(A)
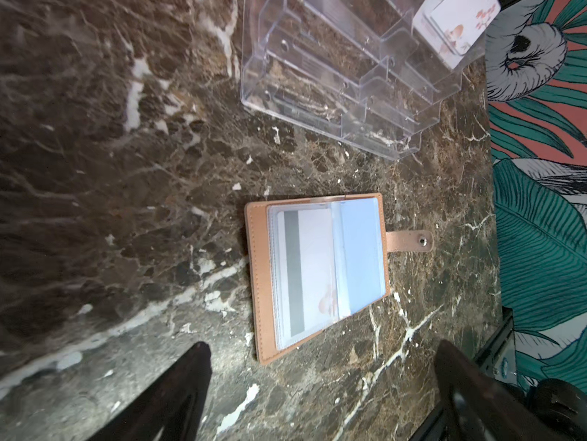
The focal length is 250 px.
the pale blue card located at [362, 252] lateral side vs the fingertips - Right.
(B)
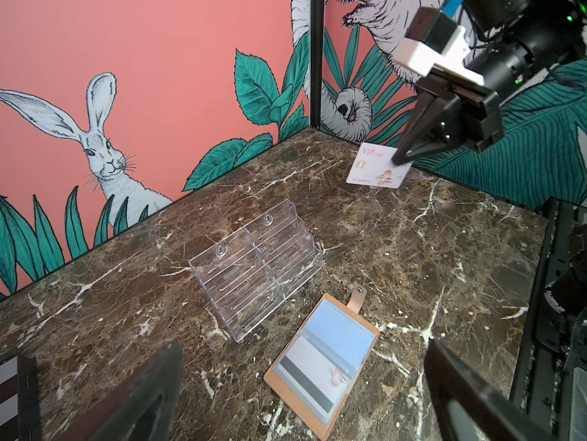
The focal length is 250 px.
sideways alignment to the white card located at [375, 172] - Right 0.101 meters.
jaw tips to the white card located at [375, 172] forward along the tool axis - 0.247 meters.
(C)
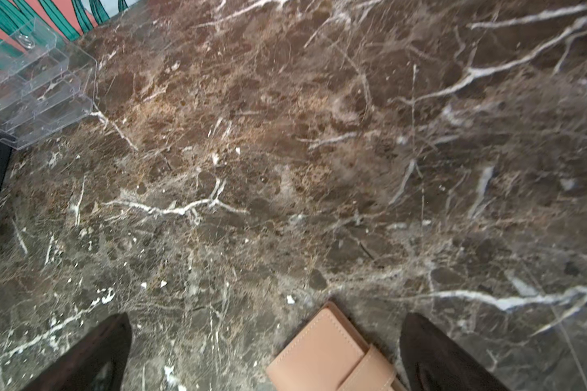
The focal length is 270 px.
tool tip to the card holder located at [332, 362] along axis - 0.063 meters.
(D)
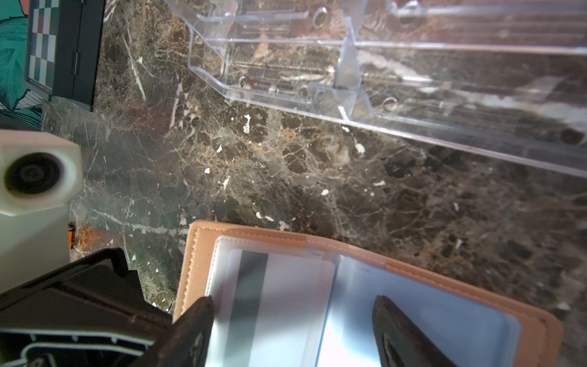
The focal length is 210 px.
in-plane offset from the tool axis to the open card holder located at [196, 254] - Left 0.044 meters, up 0.018 meters.
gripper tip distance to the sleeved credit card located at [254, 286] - 0.019 meters.
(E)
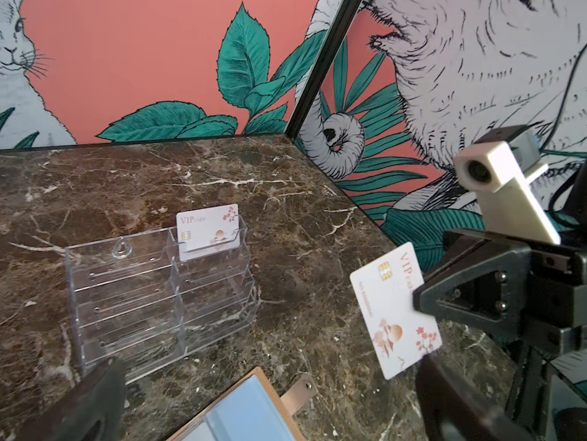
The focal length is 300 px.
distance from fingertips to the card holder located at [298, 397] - 0.313 meters.
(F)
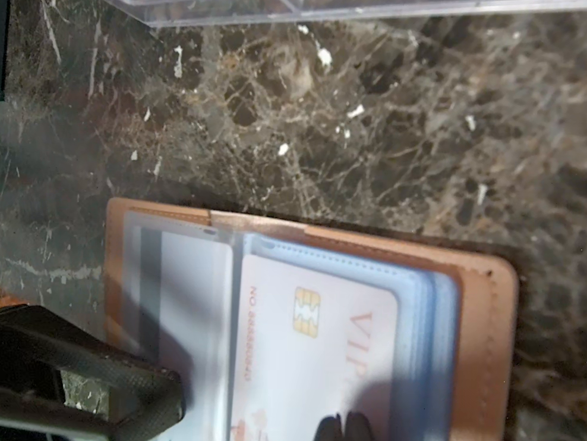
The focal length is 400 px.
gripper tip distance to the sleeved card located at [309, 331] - 0.024 meters.
